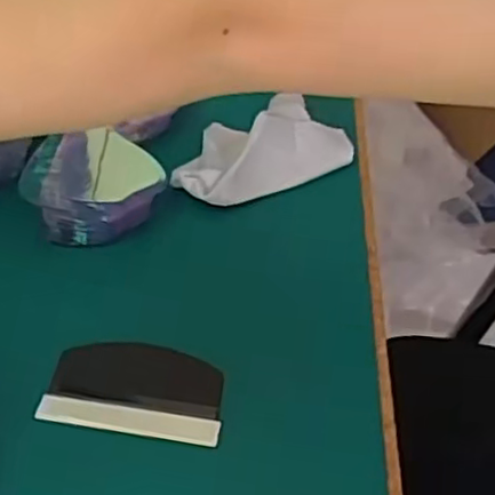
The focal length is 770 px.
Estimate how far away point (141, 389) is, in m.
0.398
